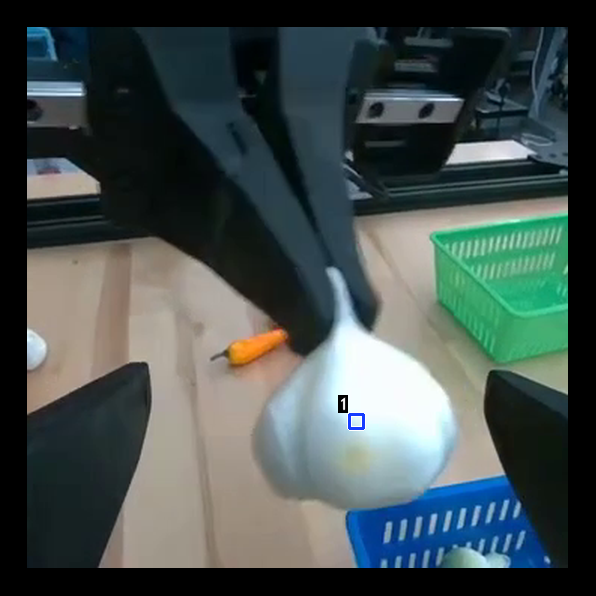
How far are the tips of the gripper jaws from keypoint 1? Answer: 31 mm
